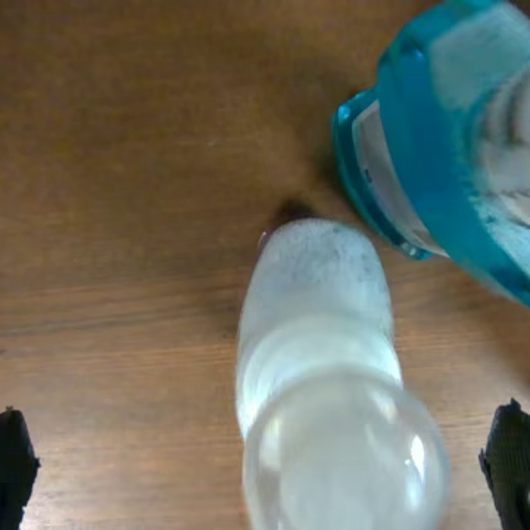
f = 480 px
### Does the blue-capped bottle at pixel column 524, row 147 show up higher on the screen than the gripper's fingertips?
Yes.

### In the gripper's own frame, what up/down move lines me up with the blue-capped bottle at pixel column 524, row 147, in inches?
The up/down offset of the blue-capped bottle at pixel column 524, row 147 from the tool axis, in the gripper frame, is 2.2in up.

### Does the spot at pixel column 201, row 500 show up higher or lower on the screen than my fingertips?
The spot at pixel column 201, row 500 is lower in the shot.

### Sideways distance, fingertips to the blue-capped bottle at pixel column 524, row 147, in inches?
For the blue-capped bottle at pixel column 524, row 147: 1.7in to the right.

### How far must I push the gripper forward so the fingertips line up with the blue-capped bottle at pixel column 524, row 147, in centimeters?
That'd be 0.6cm.

